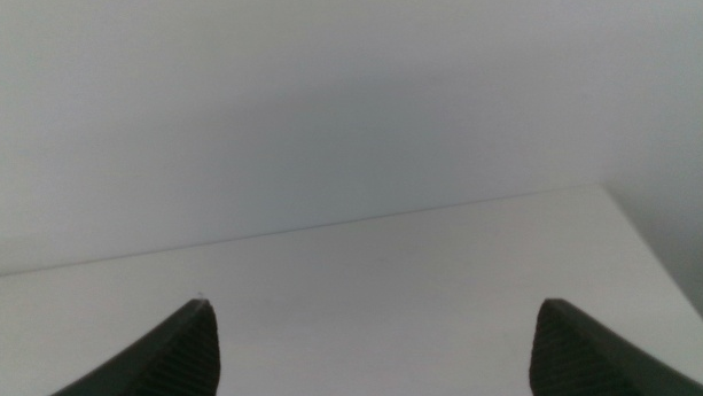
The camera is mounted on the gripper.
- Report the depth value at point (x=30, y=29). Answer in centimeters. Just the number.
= 54.0
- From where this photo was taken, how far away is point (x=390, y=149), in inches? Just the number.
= 23.6
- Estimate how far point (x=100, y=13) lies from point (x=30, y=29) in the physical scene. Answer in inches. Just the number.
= 3.2
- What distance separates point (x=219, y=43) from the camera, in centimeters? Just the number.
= 54.1
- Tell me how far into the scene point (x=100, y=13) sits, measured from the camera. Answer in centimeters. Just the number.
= 52.9
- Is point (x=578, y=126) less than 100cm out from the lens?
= yes
